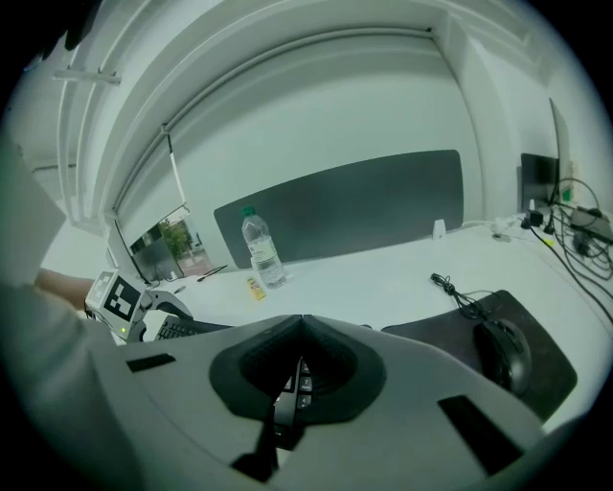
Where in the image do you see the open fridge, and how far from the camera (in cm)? I can't find the open fridge in this picture.
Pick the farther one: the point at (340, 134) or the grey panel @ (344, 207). I'd go with the point at (340, 134).
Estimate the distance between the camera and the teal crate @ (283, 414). I can't answer that: there isn't a teal crate in the photo.
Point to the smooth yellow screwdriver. This photo doesn't show any smooth yellow screwdriver.
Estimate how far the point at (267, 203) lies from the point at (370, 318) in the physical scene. About 37.3 cm apart.
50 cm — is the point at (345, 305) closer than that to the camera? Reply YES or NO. YES
